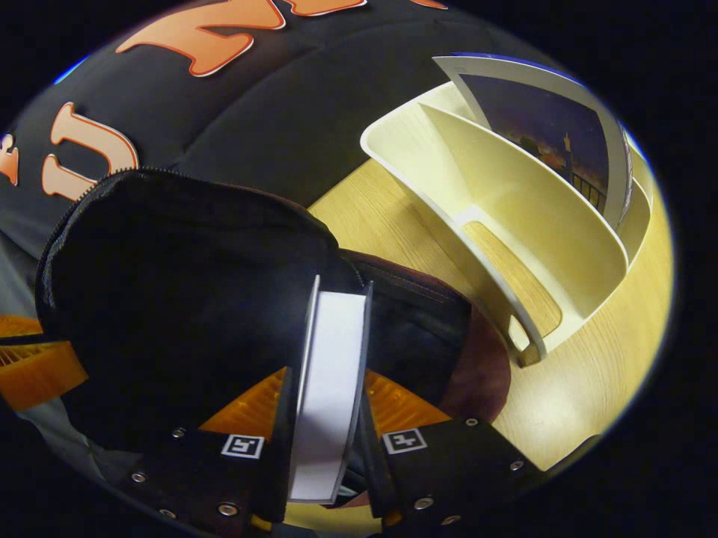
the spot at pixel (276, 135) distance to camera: 33.8 cm
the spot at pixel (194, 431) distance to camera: 5.1 cm
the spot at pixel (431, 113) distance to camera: 17.6 cm
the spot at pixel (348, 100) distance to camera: 32.9 cm
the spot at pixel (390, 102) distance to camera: 36.1 cm
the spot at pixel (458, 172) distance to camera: 24.9 cm
